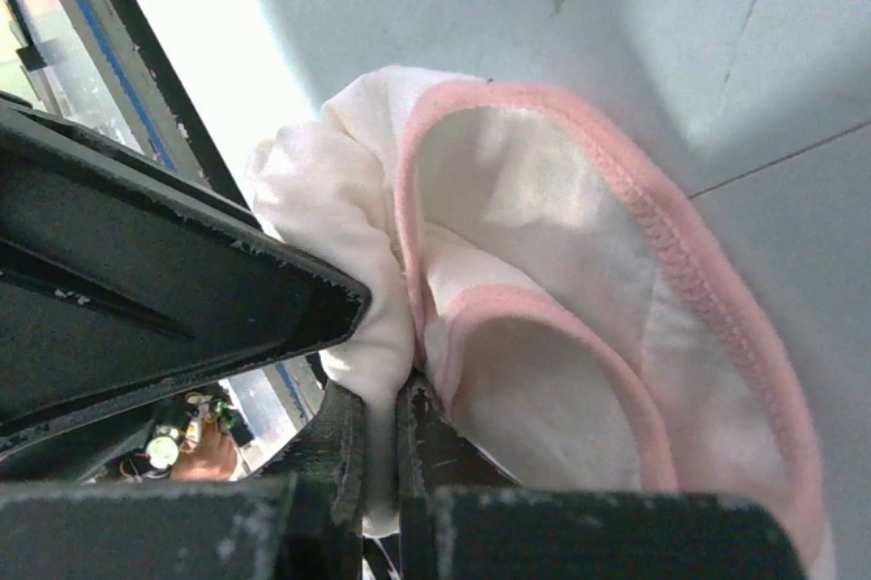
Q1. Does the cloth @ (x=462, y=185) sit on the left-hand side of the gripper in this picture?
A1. nope

